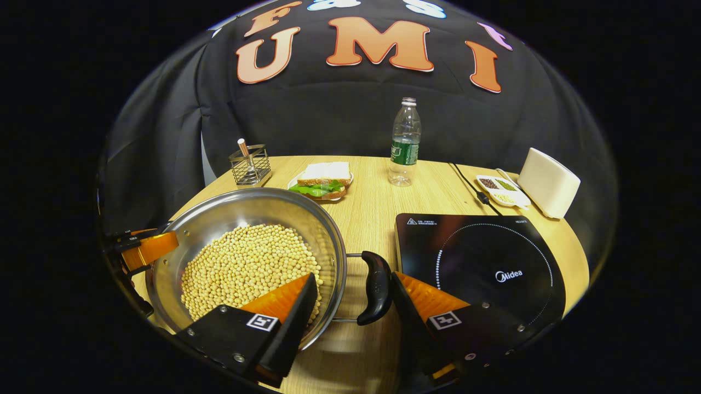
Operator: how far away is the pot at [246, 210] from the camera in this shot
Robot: 23.5 cm
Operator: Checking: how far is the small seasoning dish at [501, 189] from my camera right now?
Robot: 34.2 cm
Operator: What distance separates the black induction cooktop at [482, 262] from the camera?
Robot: 14.4 cm
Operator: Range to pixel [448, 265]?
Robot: 15.0 cm
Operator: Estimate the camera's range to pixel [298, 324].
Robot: 7.6 cm
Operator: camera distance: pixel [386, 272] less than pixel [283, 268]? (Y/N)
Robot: Y
